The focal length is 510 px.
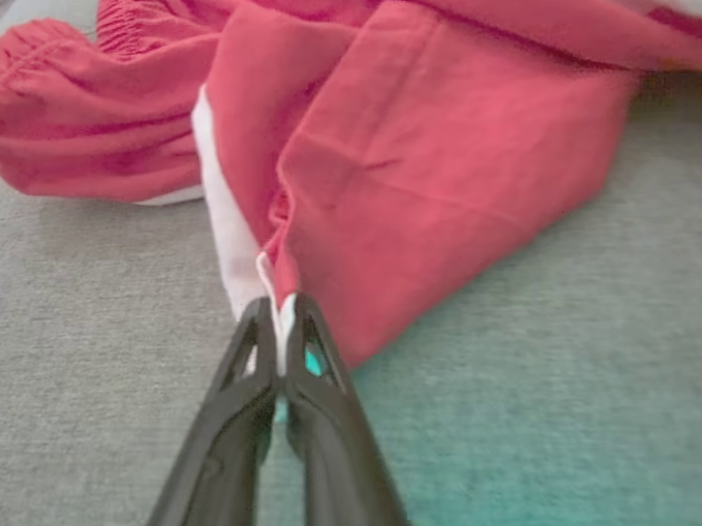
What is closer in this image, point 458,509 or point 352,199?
point 458,509

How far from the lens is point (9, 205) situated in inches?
7.37

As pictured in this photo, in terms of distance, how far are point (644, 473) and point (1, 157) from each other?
0.623 feet

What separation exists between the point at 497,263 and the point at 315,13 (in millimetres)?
103

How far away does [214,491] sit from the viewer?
0.062 metres

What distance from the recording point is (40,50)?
14.4 cm

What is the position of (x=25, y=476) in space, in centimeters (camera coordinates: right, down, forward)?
(-7.9, 5.3, 11.3)

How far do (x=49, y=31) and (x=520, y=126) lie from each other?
0.144 metres

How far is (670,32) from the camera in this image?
14.6cm

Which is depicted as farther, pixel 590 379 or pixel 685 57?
pixel 685 57

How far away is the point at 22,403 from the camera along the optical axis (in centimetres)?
12.6

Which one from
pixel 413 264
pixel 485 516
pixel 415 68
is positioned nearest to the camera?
pixel 485 516

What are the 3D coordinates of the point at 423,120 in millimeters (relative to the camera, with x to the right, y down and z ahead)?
(19, -38, 140)

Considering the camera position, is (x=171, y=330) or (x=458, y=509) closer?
(x=458, y=509)

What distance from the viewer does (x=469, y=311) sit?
13.1 cm

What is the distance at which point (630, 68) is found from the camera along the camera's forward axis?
0.516 ft

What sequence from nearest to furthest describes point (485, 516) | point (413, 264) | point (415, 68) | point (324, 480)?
1. point (324, 480)
2. point (485, 516)
3. point (413, 264)
4. point (415, 68)

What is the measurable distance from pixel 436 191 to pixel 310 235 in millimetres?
37

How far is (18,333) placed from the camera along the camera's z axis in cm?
14.2

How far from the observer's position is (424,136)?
138 mm

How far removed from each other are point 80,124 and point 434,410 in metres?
0.132

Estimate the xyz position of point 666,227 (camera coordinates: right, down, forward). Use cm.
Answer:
(8.0, -0.9, 14.2)

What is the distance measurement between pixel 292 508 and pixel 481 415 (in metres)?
0.045
